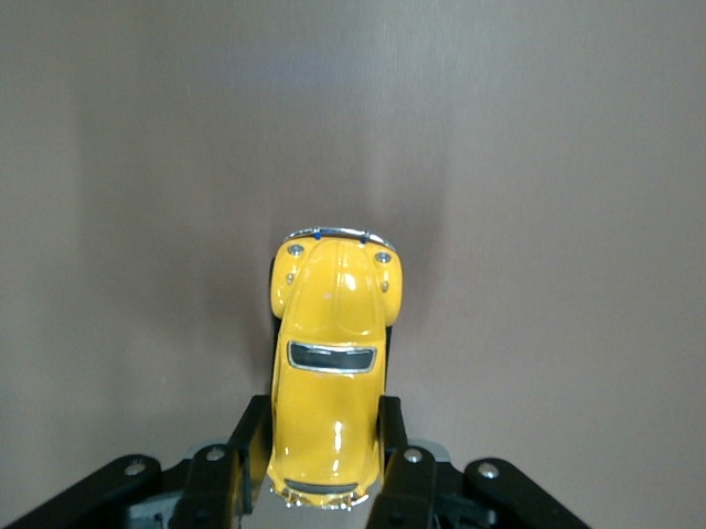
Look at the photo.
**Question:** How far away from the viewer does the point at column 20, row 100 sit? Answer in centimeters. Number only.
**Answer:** 15.3

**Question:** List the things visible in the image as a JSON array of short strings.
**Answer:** ["yellow toy car", "black gripper fingers", "plain grey surface"]

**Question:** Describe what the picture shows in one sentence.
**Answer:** A yellow toy car is held between the two black fingers of a gripper, against a plain grey surface.

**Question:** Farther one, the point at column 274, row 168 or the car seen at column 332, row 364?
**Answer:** point at column 274, row 168

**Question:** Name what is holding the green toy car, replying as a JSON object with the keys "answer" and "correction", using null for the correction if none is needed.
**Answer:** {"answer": "a black two-fingered gripper", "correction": "the toy car is yellow, not green"}

